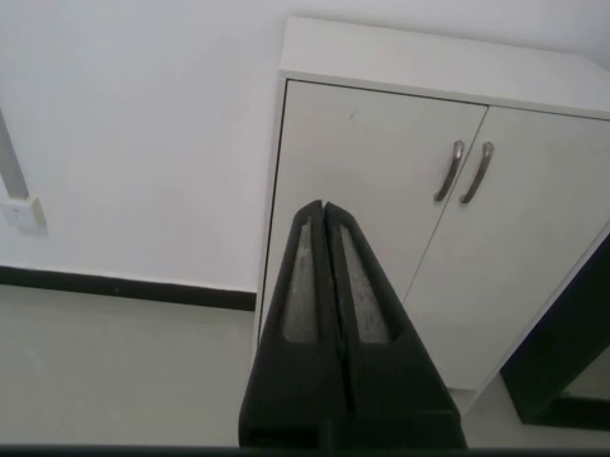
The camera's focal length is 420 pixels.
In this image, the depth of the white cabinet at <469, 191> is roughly 52.1 cm.
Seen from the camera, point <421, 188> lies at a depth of 52.5 cm.
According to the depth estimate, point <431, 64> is 51.4 cm from the camera.
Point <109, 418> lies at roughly 80.2 cm from the camera.
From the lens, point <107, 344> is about 92.0 cm away.
